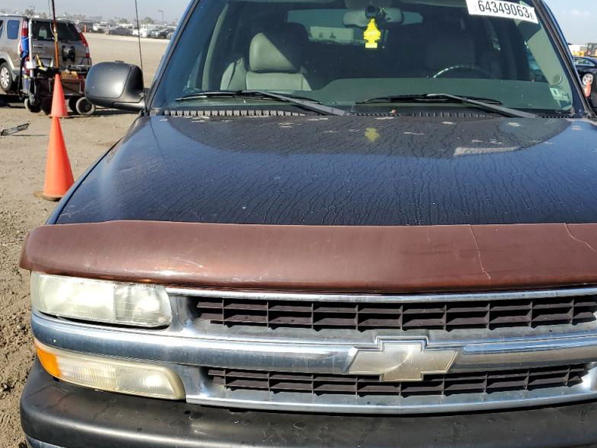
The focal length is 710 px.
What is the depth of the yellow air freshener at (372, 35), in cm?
314.1
